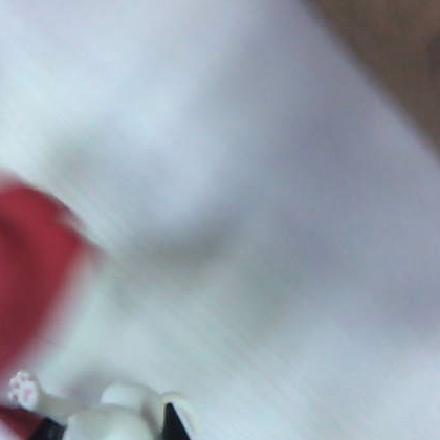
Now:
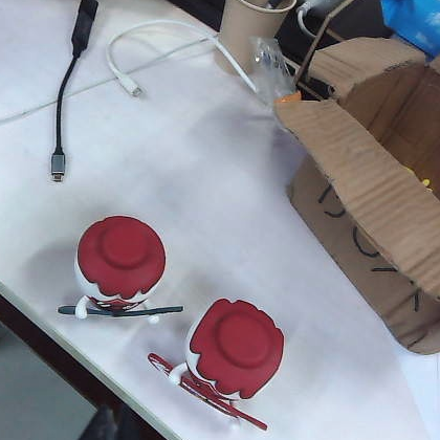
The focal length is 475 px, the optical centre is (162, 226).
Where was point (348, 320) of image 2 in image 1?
[380, 204]
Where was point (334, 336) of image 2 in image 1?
[338, 244]
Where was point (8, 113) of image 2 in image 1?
out of view
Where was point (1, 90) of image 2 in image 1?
out of view
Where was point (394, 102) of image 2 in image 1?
out of view
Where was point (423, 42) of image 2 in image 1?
out of view
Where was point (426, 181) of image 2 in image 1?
out of view
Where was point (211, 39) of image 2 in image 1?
out of view
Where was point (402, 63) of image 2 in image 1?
out of view
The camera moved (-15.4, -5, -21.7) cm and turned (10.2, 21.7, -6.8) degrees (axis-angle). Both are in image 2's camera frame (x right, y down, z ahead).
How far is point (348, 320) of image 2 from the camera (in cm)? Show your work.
In image 1: (380, 204)
Lens distortion: small
With the camera's turn undone = (380, 204) rotated by (-10.2, -21.7, 6.8) degrees = (184, 302)
Disparity in x = 184 - 348 = -164 px
Pixels from centre = 184 - 162 = 22 px
Depth = (focal length * move right - pixels from centre * move ahead) / disparity = (475 * (-15.4) - 22 * (-21.7)) / (-164) = (-7315 - (-477.4)) / (-164) = -6837.6 / (-164) = 41.7 cm
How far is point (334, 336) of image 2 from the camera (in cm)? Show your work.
In image 1: (338, 244)
Lens distortion: small
With the camera's turn undone = (338, 244) rotated by (-10.2, -21.7, 6.8) degrees = (144, 337)
Disparity in x = 144 - 334 = -190 px
Pixels from centre = 144 - 162 = -18 px
Depth = (focal length * move right - pixels from centre * move ahead) / disparity = (475 * (-15.4) - (-18) * (-21.7)) / (-190) = (-7315 - 390.6) / (-190) = -7705.6 / (-190) = 40.6 cm
